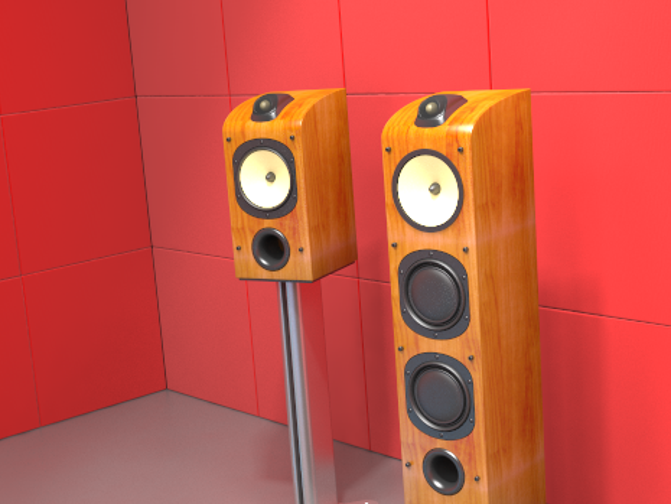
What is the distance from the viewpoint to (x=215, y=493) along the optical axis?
3.38m

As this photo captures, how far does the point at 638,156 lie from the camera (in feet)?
9.20

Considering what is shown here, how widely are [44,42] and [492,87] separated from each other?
1.55 metres

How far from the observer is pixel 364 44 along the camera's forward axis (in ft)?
11.0

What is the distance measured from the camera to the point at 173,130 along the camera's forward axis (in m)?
4.04

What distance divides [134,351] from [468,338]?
6.47 feet

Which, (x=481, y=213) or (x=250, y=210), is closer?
(x=481, y=213)

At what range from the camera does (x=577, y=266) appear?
117 inches

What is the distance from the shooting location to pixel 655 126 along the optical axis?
2.76 m

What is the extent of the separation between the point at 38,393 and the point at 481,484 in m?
1.90

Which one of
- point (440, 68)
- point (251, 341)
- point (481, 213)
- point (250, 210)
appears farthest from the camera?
point (251, 341)

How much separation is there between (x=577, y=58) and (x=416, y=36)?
1.58 ft

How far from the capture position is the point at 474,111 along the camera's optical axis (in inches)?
97.3

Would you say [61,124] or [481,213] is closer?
[481,213]

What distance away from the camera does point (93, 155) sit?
13.4 ft

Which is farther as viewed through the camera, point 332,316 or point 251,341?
point 251,341

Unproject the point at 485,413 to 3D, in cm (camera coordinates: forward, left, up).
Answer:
(253, -29, -32)

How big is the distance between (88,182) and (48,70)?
0.38m

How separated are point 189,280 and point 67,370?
1.62 feet

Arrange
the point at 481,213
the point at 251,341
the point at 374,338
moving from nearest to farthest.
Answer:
the point at 481,213
the point at 374,338
the point at 251,341

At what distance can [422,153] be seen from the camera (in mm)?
2496

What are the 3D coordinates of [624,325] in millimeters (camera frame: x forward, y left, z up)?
(2909, -636, -165)

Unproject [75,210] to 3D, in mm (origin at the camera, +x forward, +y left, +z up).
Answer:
(4047, 830, 135)
